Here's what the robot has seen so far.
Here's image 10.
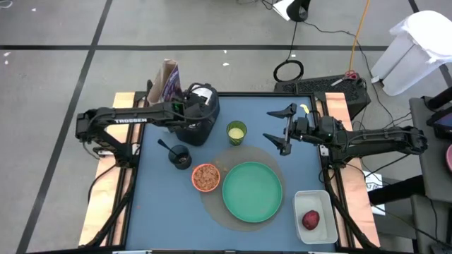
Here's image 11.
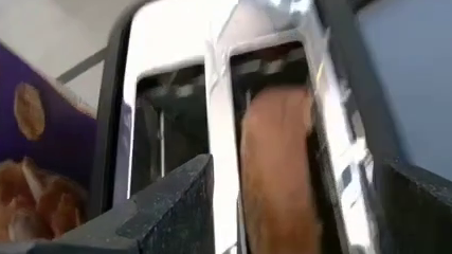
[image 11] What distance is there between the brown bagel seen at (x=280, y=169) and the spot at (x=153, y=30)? 9.9cm
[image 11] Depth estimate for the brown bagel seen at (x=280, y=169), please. 11.6cm
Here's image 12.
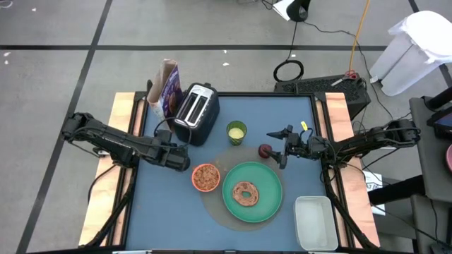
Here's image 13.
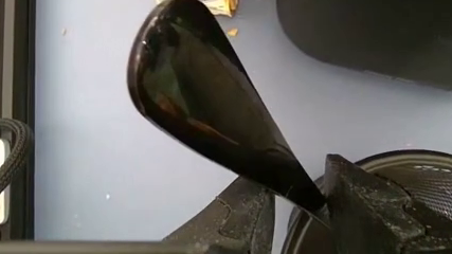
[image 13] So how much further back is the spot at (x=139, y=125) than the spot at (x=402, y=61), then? 5.0cm
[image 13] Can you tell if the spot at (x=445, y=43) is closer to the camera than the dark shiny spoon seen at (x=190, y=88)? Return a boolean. false
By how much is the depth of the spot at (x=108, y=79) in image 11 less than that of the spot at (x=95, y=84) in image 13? 5.2cm
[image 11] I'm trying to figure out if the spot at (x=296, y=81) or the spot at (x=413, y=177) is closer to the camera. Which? the spot at (x=413, y=177)
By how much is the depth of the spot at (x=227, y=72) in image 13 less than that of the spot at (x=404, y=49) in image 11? 24.0cm
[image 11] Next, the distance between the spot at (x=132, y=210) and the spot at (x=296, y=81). 8.3cm
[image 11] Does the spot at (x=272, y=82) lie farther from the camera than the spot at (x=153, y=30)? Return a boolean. false
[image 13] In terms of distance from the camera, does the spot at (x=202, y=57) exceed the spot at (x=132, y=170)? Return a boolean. false
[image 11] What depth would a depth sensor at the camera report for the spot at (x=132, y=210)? 7.2cm
